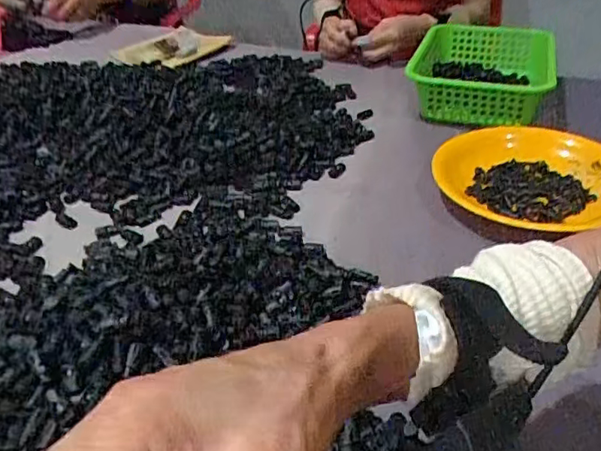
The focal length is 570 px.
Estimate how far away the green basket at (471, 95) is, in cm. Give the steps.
Opposite edges: (404, 73), (557, 78)
Physical span ≈ 26.0 cm
Span in pixels = sqrt((557 - 404)^2 + (78 - 73)^2) = 153 px
Distance = focal length * physical span / span in pixels = 570 * 26.0 / 153 = 96.9 cm
